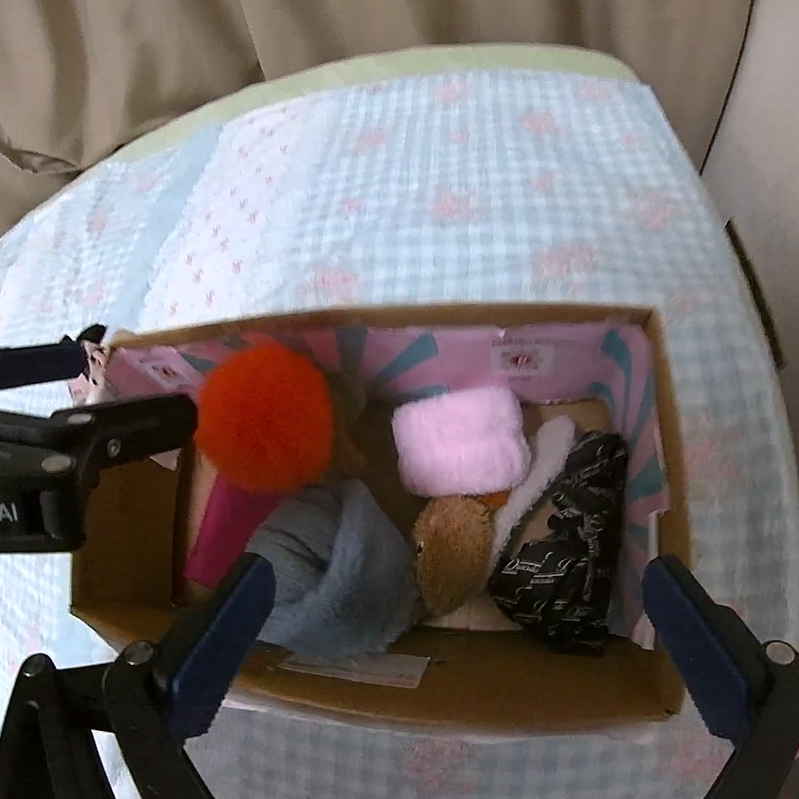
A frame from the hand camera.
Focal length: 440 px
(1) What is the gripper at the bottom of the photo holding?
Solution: Nothing, its jaws are open
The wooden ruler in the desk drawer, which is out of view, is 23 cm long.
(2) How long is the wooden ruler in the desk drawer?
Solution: The wooden ruler is 23 cm long.
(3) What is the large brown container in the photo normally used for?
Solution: A cardboard box is normally used for storing or shipping things.
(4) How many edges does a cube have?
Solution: Twelve edges
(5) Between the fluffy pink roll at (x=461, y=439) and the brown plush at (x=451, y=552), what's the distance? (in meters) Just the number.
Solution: 0.054
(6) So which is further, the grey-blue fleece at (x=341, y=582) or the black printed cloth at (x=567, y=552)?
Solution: black printed cloth
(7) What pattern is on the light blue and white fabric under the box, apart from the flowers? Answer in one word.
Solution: Checked
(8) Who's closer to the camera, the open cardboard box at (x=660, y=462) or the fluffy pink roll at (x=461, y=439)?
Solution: open cardboard box
